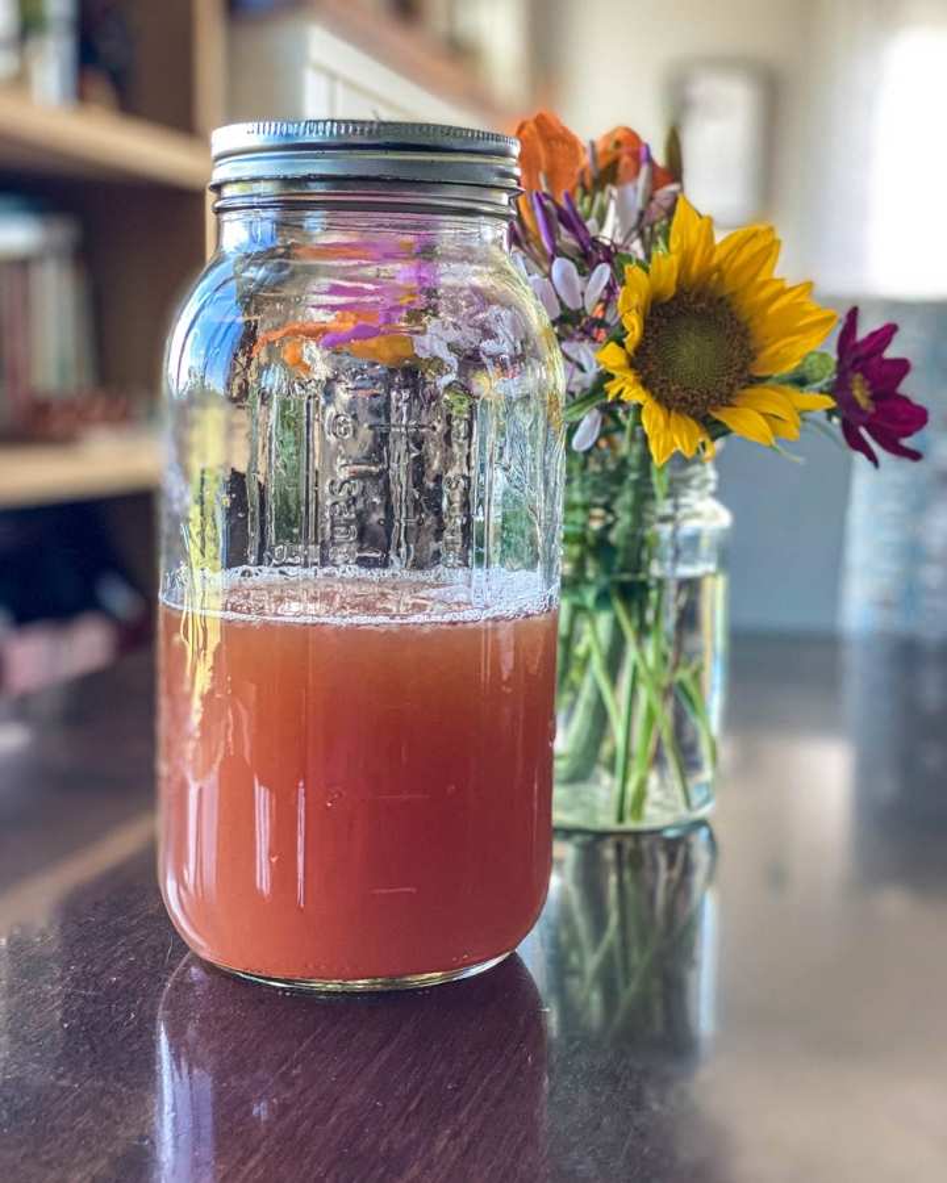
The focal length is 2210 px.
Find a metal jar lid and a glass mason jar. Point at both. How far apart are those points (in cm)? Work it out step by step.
Metal jar lid: at (368, 159), depth ≈ 61.8 cm
Glass mason jar: at (362, 561), depth ≈ 65.9 cm
Offset in the image plane ≈ 11.2 cm
Depth offset = 65.9 - 61.8 = 4.1 cm
Distance = √(offset in the image plane² + depth offset²) = √(11.2² + 4.1²) = 11.9 cm
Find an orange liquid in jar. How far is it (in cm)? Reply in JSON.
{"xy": [353, 786], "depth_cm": 64.2}
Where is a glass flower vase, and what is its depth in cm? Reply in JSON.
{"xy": [641, 644], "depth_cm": 78.0}
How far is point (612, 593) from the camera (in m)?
0.779
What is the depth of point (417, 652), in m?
0.642
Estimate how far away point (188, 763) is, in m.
0.672
